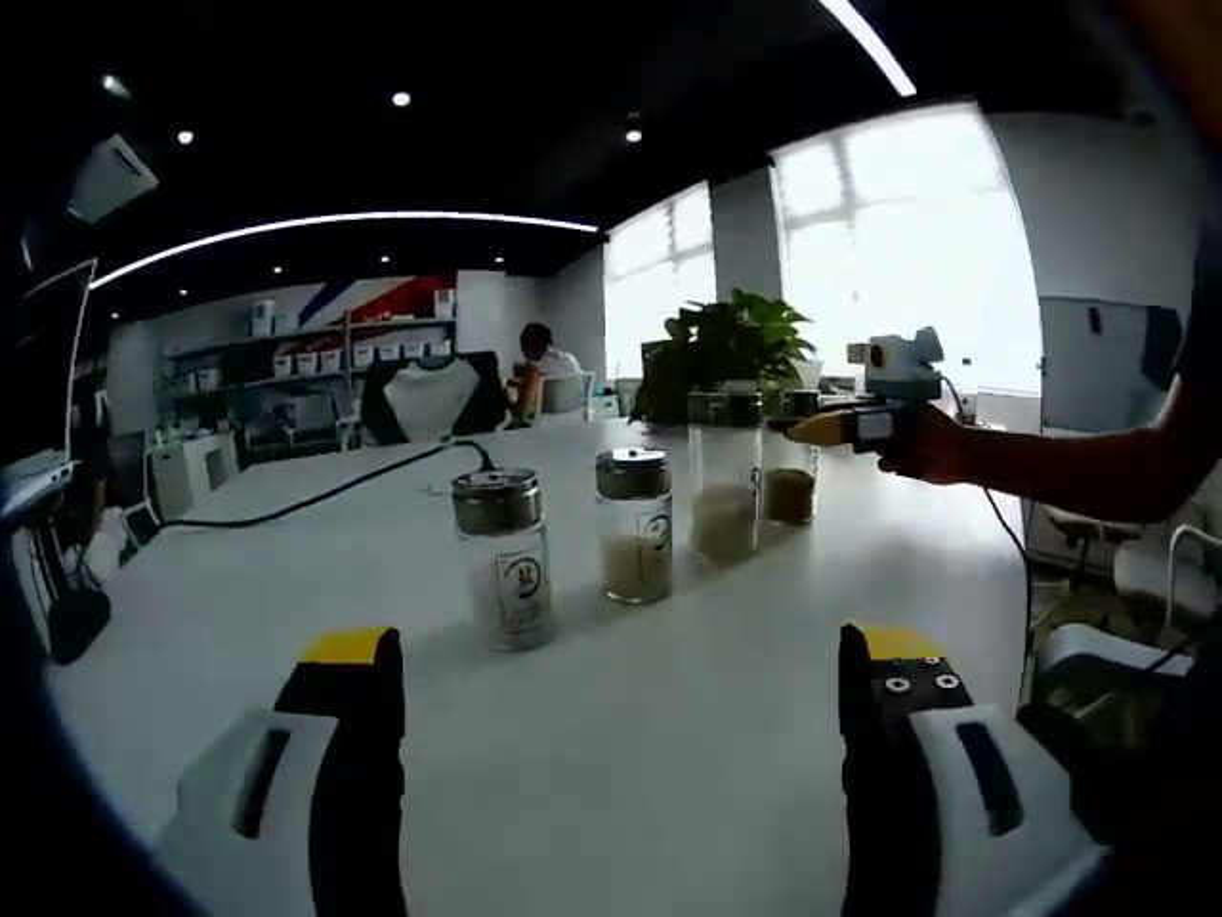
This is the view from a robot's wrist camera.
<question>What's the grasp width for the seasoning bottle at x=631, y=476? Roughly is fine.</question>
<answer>It measures about 4 centimetres.</answer>
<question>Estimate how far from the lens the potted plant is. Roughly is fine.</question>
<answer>The camera is 88 centimetres from the potted plant.</answer>
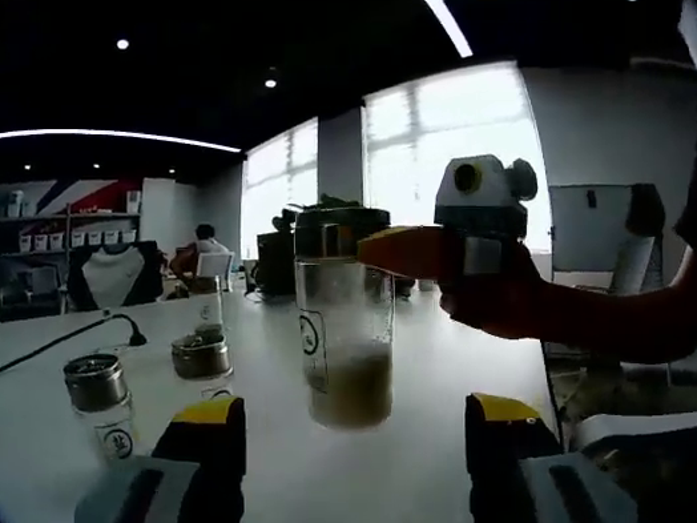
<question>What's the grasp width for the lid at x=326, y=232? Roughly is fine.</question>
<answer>It measures about 2 centimetres.</answer>
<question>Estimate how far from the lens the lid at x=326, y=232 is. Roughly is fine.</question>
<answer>The camera is 13 centimetres from the lid at x=326, y=232.</answer>
